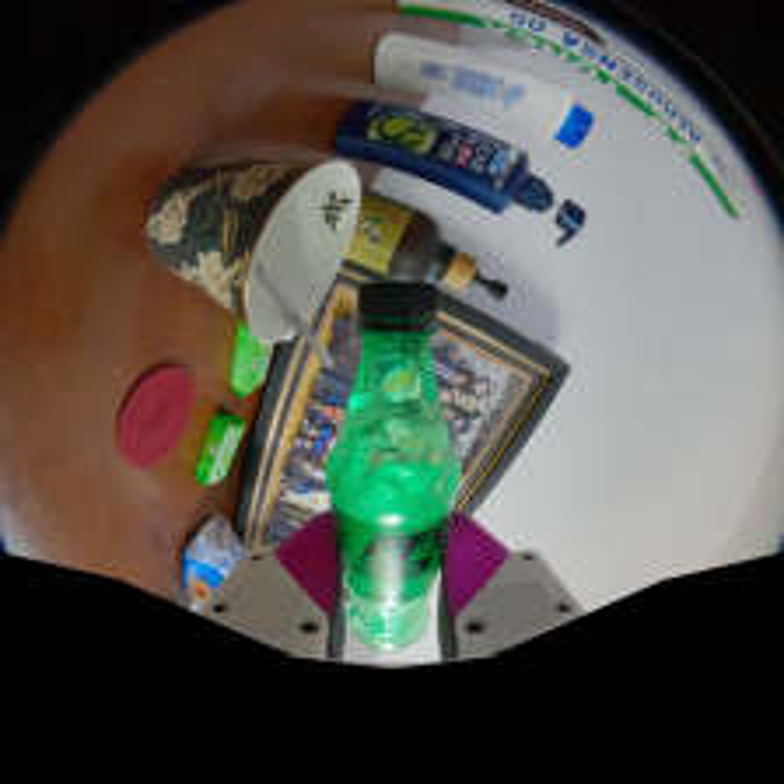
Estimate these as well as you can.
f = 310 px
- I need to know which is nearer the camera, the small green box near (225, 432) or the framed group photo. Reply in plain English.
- Going with the small green box.
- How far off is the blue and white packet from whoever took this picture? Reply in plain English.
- Looks like 30.2cm.
